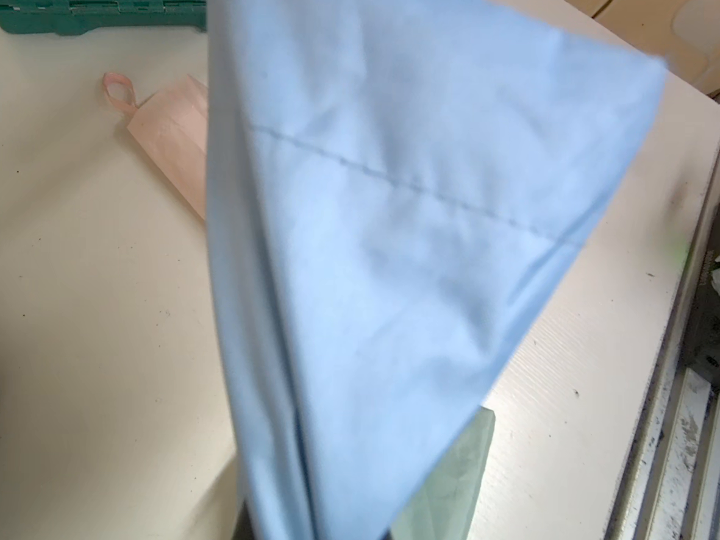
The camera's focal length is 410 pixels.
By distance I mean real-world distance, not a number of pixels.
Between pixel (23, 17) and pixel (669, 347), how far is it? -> 23.4 inches.
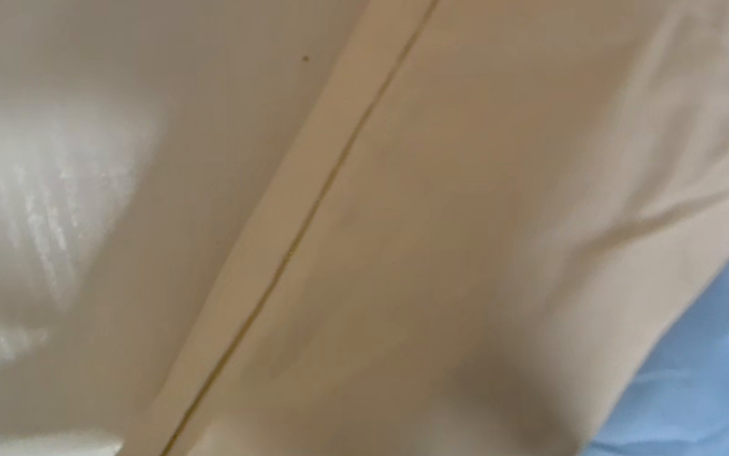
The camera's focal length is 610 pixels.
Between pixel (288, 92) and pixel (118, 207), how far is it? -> 1.4 inches.
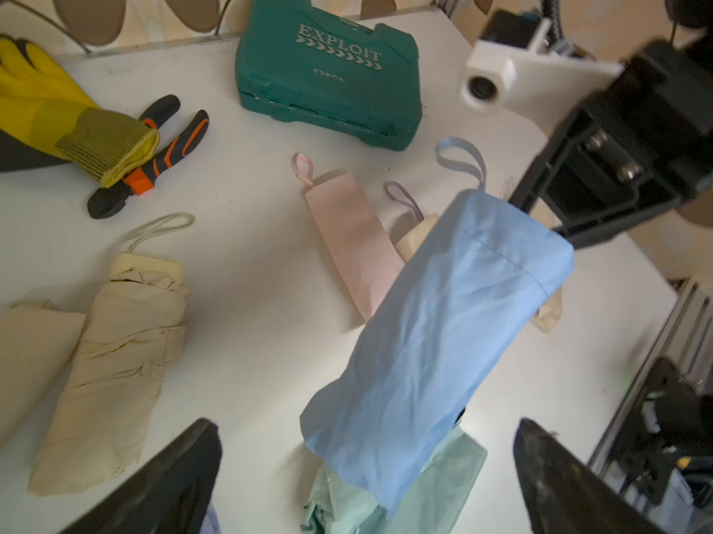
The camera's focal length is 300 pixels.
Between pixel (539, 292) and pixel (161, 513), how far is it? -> 6.4 inches.
